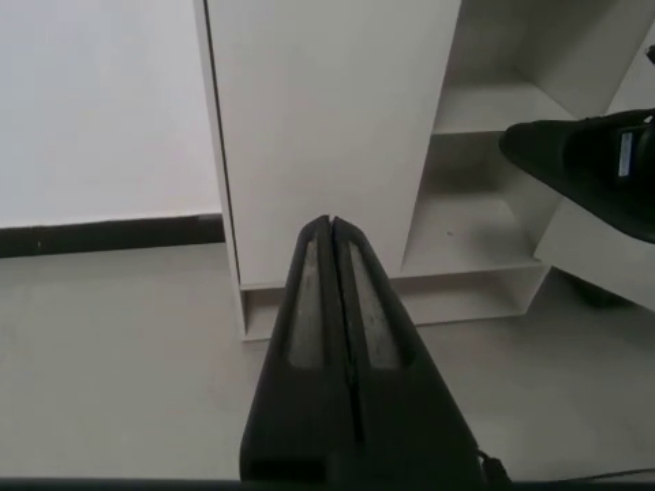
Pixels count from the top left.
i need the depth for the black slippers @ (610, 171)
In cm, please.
around 34.8 cm
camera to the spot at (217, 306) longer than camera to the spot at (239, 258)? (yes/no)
yes
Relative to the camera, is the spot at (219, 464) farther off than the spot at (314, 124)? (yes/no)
yes
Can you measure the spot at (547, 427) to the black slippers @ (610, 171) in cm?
around 42.9 cm
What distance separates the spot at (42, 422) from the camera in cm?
around 56.0 cm
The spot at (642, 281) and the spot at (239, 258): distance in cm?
around 50.9 cm
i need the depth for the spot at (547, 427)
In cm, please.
around 63.2 cm
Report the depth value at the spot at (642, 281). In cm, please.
around 58.8 cm
